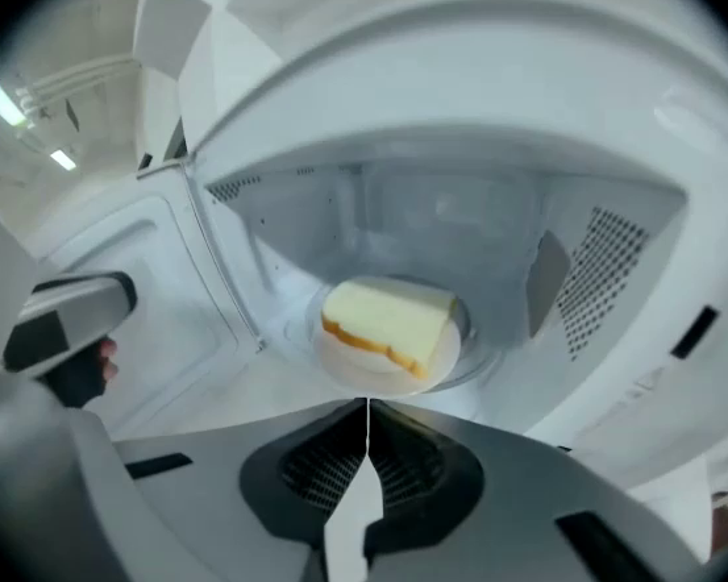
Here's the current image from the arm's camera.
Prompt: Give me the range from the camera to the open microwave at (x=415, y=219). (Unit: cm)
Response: 31.6

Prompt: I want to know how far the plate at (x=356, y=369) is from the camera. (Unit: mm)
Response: 192

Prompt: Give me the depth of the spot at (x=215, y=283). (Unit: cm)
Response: 19.3

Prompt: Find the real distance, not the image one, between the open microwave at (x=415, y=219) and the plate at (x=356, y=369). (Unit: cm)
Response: 25.2

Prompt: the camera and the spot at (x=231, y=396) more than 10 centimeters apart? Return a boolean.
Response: true

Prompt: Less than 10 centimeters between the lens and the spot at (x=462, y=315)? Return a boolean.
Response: false

